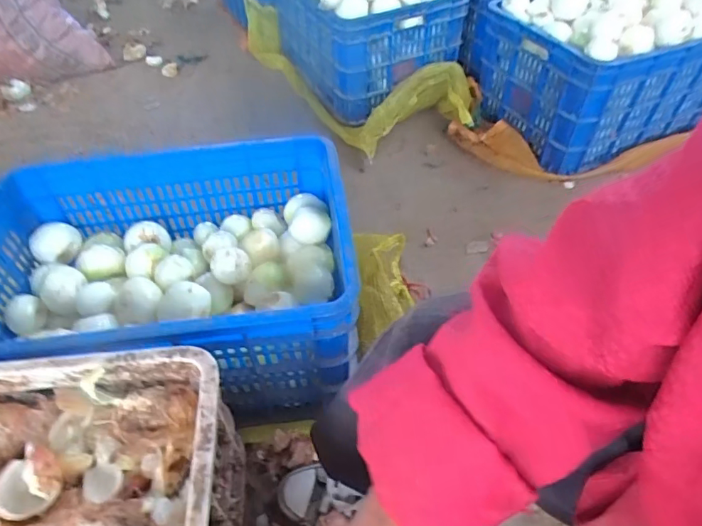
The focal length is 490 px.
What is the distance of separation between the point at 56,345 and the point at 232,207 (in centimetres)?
34.5

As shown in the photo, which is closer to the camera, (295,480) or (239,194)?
(295,480)

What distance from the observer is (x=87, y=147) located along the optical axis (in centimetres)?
102.9

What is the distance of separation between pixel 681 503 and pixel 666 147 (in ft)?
3.174

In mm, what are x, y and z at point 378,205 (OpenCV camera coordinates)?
(53, -115, 968)

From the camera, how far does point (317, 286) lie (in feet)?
2.118

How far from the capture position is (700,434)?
0.201 meters

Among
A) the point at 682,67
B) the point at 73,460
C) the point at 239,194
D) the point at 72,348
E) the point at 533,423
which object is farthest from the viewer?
the point at 682,67

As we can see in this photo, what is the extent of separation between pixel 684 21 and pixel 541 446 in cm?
83.6

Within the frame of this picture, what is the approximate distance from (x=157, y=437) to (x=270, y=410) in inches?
9.93

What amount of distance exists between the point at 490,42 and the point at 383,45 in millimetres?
201

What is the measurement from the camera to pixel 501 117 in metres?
1.013

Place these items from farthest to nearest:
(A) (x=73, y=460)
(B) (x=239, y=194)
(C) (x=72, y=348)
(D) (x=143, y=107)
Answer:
(D) (x=143, y=107) → (B) (x=239, y=194) → (C) (x=72, y=348) → (A) (x=73, y=460)

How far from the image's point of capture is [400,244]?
33.65 inches

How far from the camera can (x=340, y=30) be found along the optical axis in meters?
0.888

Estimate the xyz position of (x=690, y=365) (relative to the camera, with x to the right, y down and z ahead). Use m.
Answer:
(0.129, 0.039, 0.192)

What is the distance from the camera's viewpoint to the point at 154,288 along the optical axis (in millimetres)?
648

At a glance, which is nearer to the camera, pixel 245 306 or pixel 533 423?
pixel 533 423

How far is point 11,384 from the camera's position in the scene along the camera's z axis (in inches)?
17.86

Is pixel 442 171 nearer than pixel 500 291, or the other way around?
pixel 500 291

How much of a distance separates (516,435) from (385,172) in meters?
0.811

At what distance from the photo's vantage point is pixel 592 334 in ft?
0.767

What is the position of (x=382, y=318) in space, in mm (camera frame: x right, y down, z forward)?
(48, 87, 768)
